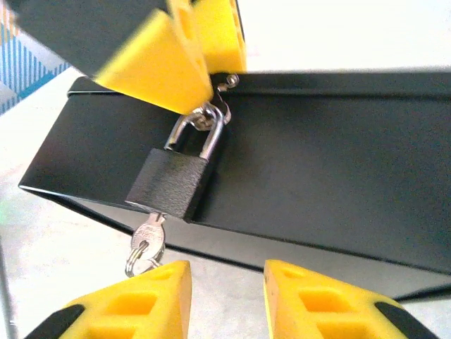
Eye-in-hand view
Q: Compared with the key at (149, 234), does the padlock at (173, 180) have more room between it and the photo's top edge?
Options: yes | no
A: no
Q: Poking the key at (149, 234) so it moves away from the image's vertical centre line: left or right side?
Options: left | right
A: right
Q: Measuring distance in pixels from the image's bottom edge, which of the key at (149, 234) or the padlock at (173, 180) is closer?
Options: the key | the padlock
A: the key
